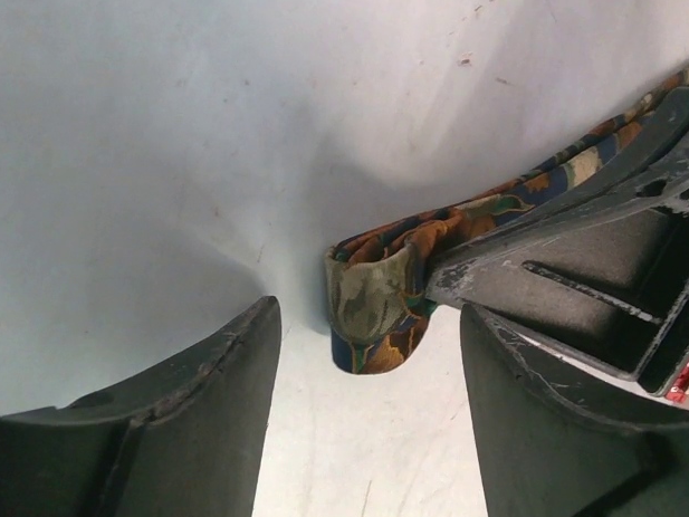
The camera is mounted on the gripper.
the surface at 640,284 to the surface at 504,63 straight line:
4.4 in
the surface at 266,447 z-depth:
6.6 in
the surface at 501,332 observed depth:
4.5 in
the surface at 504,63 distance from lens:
8.2 in
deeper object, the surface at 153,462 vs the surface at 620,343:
The surface at 620,343
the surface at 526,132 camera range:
9.2 in
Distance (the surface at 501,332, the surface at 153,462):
3.1 in
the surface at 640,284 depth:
6.4 in
